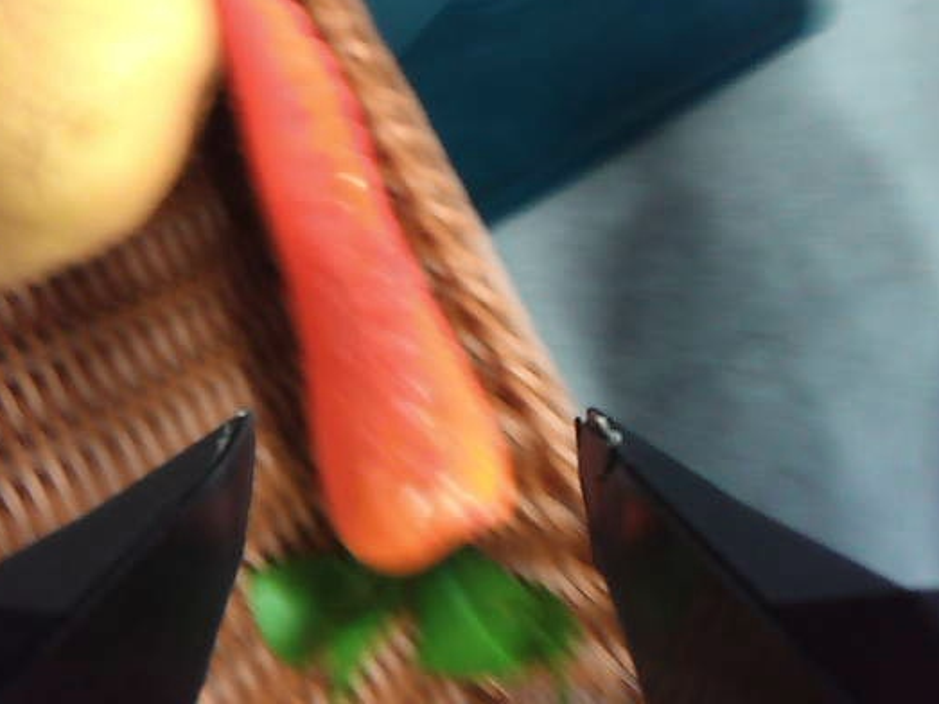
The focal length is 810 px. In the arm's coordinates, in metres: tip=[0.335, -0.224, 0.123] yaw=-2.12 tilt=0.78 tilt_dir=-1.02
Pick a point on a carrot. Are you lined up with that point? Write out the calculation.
Carrot: at (363, 329)
Spot straight below the gripper: (319, 467)
Error right in the image: about 0.006 m
Error up in the image: about 0.030 m
Image right, in the arm's axes = (cos(yaw), sin(yaw)) = (cos(-2.12), sin(-2.12)) = (-0.522, -0.853)
Image up, in the arm's axes = (-sin(yaw), cos(yaw)) = (0.853, -0.522)
Move = error right * image right + error up * image up = 0.006 * (-0.522, -0.853) + 0.030 * (0.853, -0.522) = (0.022, -0.021) m
Goal = tip + move = (0.335, -0.224) + (0.022, -0.021) = (0.357, -0.245) m
Distance to move = sqrt(0.022^2 + (-0.021)^2) = 0.030 m
Lined up (within 0.02 m)? 0.030 >= 0.02, so no
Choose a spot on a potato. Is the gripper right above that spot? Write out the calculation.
Potato: at (20, 87)
Spot straight below the gripper: (319, 467)
Error right in the image: about -0.068 m
Error up in the image: about 0.070 m
Image right, in the arm's axes = (cos(yaw), sin(yaw)) = (cos(-2.12), sin(-2.12)) = (-0.522, -0.853)
Image up, in the arm's axes = (-sin(yaw), cos(yaw)) = (0.853, -0.522)
Move = error right * image right + error up * image up = -0.068 * (-0.522, -0.853) + 0.070 * (0.853, -0.522) = (0.095, 0.021) m
Goal = tip + move = (0.335, -0.224) + (0.095, 0.021) = (0.430, -0.203) m
Distance to move = sqrt(0.095^2 + 0.021^2) = 0.097 m
Lined up (within 0.02 m)? 0.097 >= 0.02, so no
